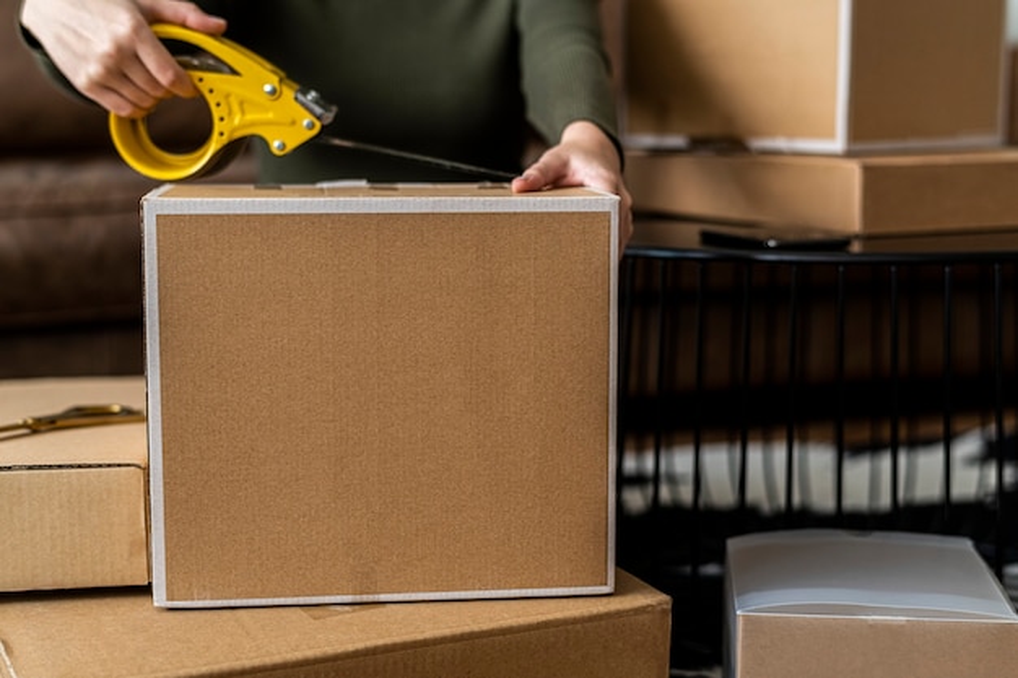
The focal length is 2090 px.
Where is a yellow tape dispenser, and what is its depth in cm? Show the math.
Location: (230, 109)
Opposite edges: (113, 140), (316, 91)
Size in the image = √((316 - 113)² + (140 - 91)²) = 209 px
Actual size ≈ 17.7 cm
Distance = focal length × actual size / size in the image = 2090 × 17.7 / 209 = 177.0 cm
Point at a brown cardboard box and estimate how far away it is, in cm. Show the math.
Location: (381, 394)
Opposite edges: (150, 400), (612, 387)
Size in the image = √((612 - 150)² + (400 - 387)²) = 462 px
Actual size ≈ 35.6 cm
Distance = focal length × actual size / size in the image = 2090 × 35.6 / 462 = 161.0 cm
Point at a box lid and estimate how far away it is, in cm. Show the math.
Location: (862, 576)
Opposite edges: (729, 566), (999, 586)
Size in the image = √((999 - 729)² + (586 - 566)²) = 271 px
Actual size ≈ 22.7 cm
Distance = focal length × actual size / size in the image = 2090 × 22.7 / 271 = 175.1 cm
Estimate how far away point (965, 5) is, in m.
2.300
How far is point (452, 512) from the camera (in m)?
1.630
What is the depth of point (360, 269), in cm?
159.0
